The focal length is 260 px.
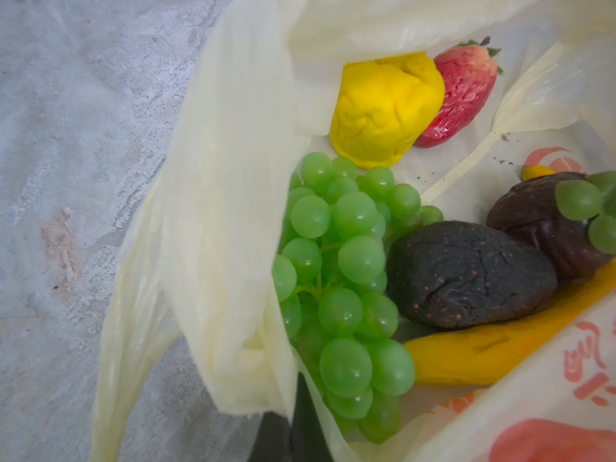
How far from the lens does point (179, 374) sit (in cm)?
13.6

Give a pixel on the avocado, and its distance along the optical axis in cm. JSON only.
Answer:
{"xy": [466, 275], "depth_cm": 12.7}

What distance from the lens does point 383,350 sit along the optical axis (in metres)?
0.102

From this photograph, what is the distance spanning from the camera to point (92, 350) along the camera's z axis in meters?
0.135

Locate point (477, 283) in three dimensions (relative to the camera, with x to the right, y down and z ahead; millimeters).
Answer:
(79, 23, 126)

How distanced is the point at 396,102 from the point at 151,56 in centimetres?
20.9

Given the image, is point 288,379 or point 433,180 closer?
point 288,379

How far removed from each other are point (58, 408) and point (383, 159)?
0.749 feet

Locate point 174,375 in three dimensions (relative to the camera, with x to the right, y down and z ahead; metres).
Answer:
(-0.073, 0.074, 0.136)

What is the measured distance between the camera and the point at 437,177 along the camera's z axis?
0.202 metres

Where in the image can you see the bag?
(234, 247)

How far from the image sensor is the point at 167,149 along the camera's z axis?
18.5 centimetres

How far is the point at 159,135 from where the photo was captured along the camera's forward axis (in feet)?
0.621

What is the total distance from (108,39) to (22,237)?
0.174 m

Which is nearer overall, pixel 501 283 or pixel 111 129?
pixel 501 283

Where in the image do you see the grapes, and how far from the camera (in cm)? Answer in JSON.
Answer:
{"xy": [345, 247], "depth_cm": 10.8}

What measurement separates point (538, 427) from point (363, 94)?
0.518 ft

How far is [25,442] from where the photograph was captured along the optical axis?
11.8 centimetres

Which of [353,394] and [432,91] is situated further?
[432,91]

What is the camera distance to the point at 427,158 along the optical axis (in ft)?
0.681
